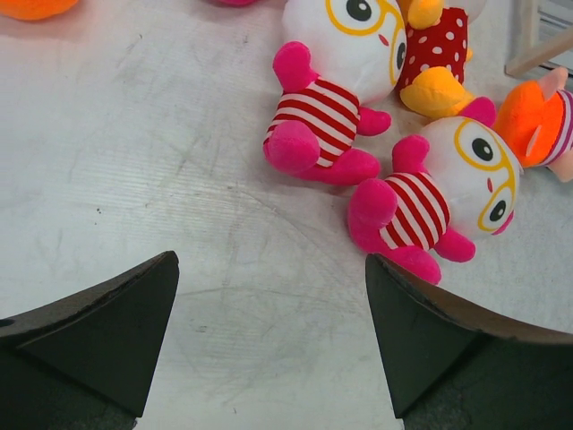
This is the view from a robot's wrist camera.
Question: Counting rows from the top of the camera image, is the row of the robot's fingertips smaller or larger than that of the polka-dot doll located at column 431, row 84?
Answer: Larger

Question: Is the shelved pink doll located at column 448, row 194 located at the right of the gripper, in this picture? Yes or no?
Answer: Yes

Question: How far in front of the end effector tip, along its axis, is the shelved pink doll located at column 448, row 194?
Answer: 13.1 cm

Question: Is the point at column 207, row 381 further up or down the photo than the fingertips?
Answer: Down

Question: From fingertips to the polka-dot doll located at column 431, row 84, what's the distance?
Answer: 25.2 cm

